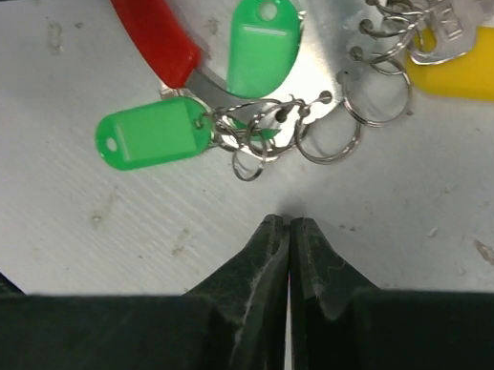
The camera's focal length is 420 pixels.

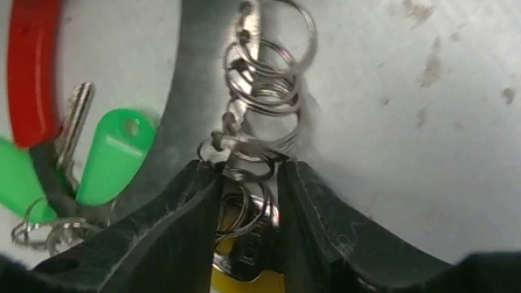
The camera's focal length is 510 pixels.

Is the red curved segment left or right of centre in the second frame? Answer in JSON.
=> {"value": "left"}
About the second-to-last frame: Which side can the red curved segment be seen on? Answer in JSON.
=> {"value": "left"}
